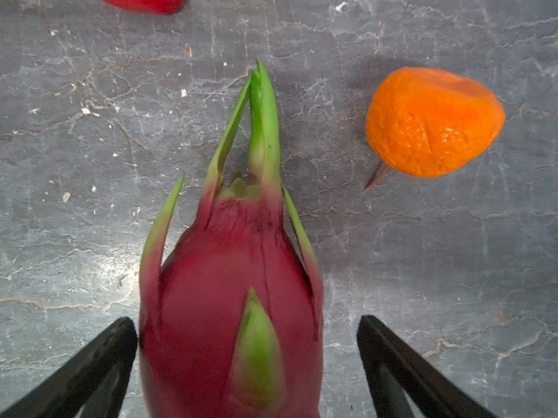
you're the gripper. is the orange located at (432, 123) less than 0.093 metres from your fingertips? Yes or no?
no
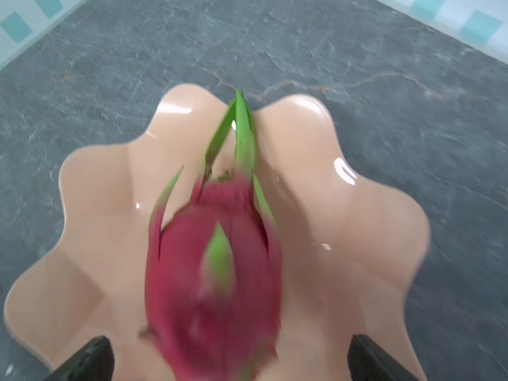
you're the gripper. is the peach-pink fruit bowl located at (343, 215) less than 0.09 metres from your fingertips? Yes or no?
no
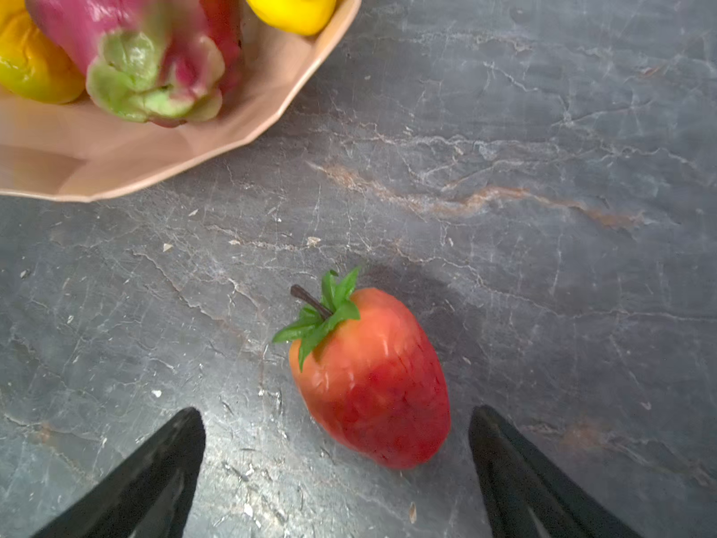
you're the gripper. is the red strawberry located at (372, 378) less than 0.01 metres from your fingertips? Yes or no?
no
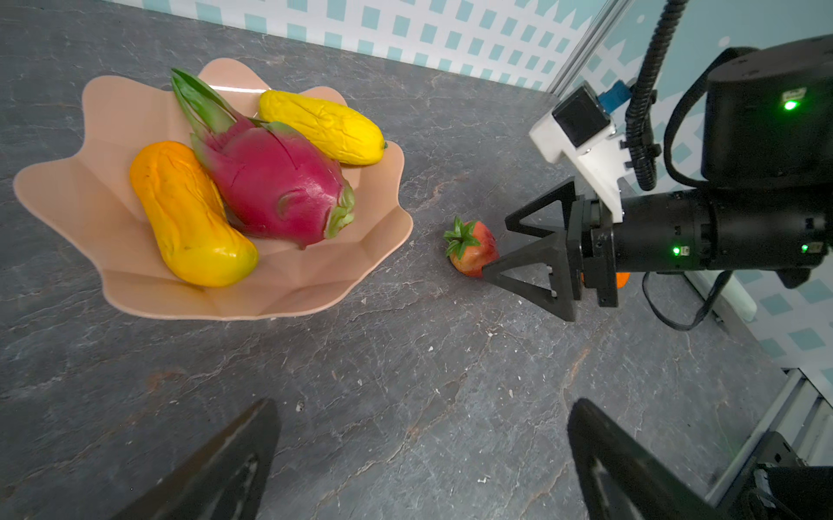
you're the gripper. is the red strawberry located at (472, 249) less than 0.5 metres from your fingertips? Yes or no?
yes
